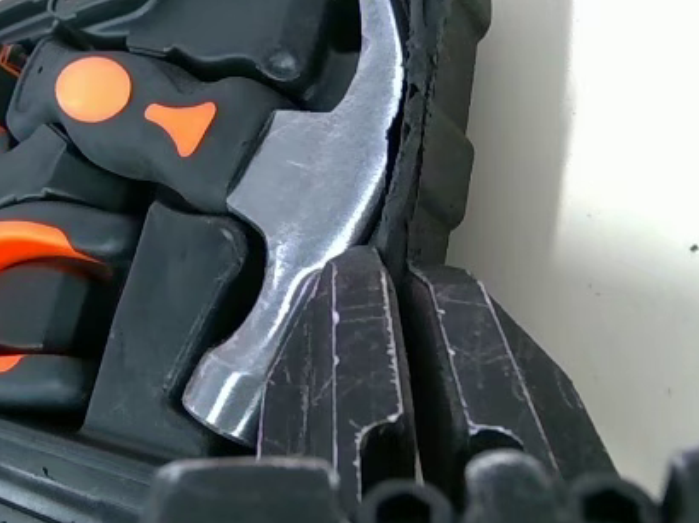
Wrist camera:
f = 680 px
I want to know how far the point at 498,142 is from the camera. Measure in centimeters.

15

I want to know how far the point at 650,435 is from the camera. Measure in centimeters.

11

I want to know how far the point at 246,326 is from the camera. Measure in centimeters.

12

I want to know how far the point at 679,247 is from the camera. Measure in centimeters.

12

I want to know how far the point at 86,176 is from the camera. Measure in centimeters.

18

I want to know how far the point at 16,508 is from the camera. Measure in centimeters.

14

